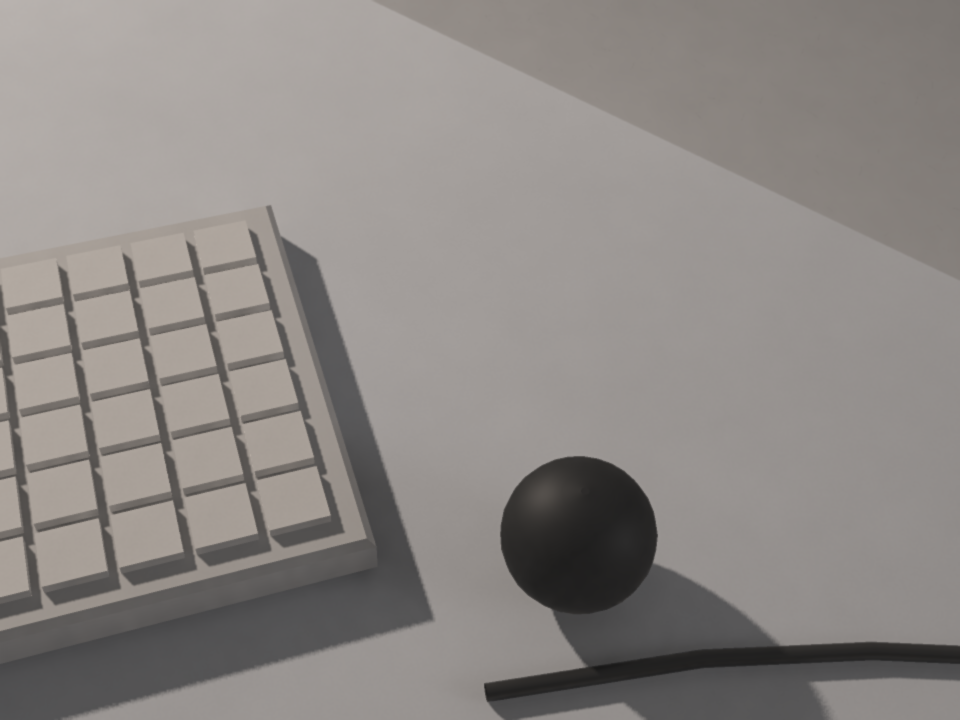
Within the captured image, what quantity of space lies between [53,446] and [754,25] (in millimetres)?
1650

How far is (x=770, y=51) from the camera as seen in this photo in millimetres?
1826

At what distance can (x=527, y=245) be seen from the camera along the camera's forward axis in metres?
0.435

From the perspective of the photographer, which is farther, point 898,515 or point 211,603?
point 898,515

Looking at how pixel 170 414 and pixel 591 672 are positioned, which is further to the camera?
pixel 170 414

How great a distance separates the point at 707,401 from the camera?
0.398m

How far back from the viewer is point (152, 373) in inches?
15.00

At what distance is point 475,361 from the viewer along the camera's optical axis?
40.5 centimetres

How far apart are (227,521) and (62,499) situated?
4.4 cm

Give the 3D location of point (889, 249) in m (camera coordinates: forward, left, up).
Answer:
(0.439, -0.132, 0.036)

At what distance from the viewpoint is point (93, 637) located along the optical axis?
0.341 meters

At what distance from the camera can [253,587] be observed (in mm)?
346

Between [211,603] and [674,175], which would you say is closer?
[211,603]

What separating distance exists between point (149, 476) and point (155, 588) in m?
0.032

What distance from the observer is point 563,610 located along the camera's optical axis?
33.7 centimetres

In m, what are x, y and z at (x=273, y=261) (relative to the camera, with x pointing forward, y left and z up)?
(0.409, 0.062, 0.030)

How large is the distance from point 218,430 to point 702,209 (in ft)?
0.589
